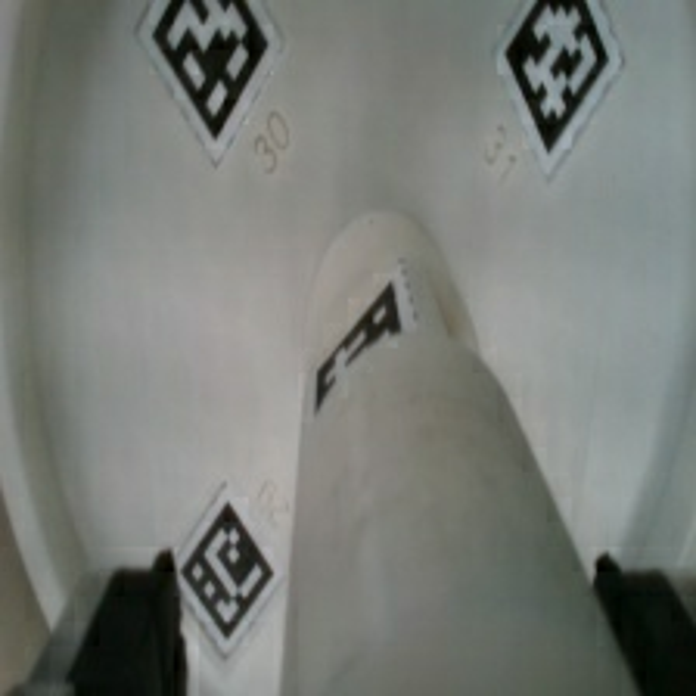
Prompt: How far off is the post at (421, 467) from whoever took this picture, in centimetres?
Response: 6.0 centimetres

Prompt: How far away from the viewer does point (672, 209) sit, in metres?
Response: 0.139 metres

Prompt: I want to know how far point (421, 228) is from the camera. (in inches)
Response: 5.3 inches

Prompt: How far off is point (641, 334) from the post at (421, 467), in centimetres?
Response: 11.5 centimetres

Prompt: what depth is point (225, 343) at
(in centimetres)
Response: 13.8 centimetres

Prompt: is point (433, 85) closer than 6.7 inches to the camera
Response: yes

